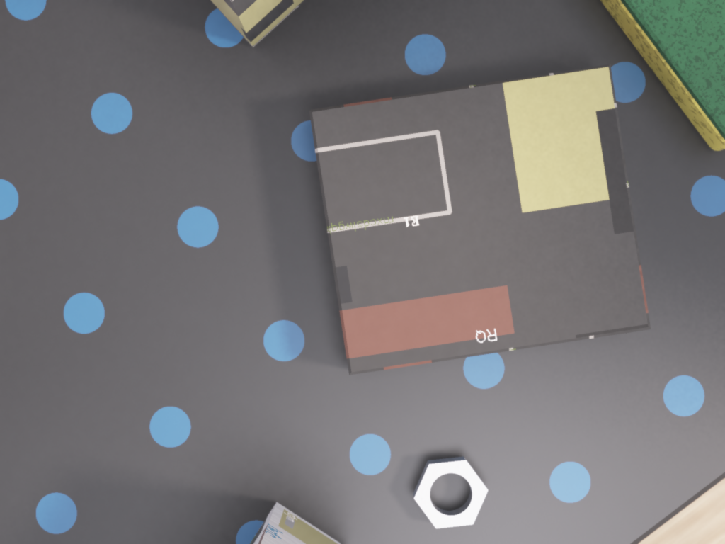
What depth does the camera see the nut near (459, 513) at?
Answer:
45.2 cm
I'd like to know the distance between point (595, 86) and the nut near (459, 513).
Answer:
13.3 cm
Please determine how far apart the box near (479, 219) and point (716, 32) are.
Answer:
8.7 cm
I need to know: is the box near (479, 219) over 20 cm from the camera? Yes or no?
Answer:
yes
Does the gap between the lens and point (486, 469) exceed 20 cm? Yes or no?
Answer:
yes
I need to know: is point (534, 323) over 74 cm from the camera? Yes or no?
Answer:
no
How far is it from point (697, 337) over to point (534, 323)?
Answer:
6.0 cm
